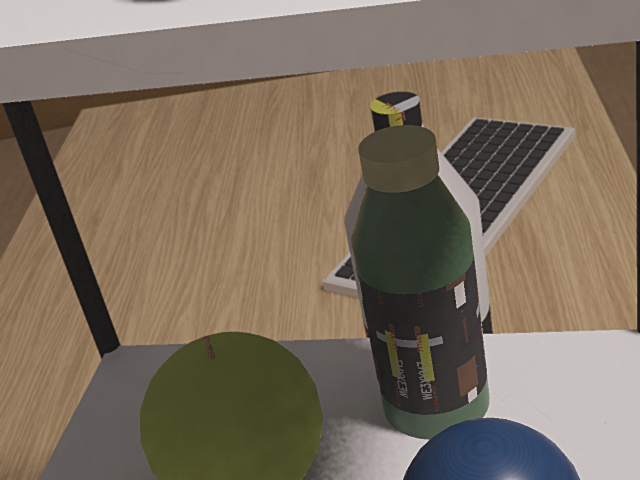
Input: Can you tell me whether the bottle located at (418, 286) or the surface at (530, 320) is closer to the camera? Answer in a sentence.
Output: The bottle located at (418, 286) is closer to the camera.
Input: Could you estimate how far the surface at (534, 181) is from the camera? Round it. Tell me briefly.
Output: Estimated at 1.06 m.
Input: Check if the surface at (495, 368) is closer to camera than the surface at (395, 276). Reply YES or NO.
Output: NO.
Input: Between the surface at (202, 145) and the surface at (233, 422), what's closest to the camera? Answer in a sentence.
Output: The surface at (233, 422) is closest.
Input: Please report the distance between the lens and the surface at (515, 140). Round it. Tell me briefly.
Output: Somewhere near 1.13 m.
